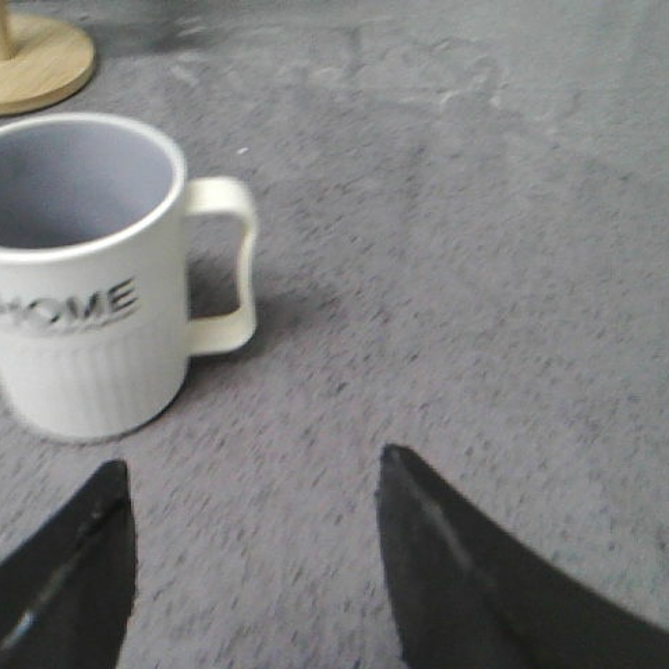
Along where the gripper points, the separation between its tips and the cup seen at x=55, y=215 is 0.16 meters.
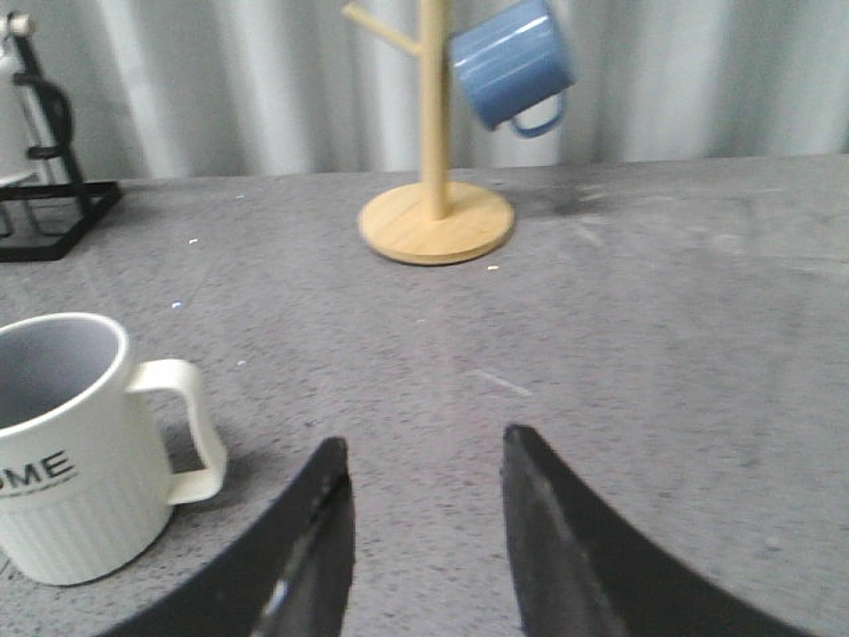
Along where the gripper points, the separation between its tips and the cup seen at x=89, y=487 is 0.12 meters.
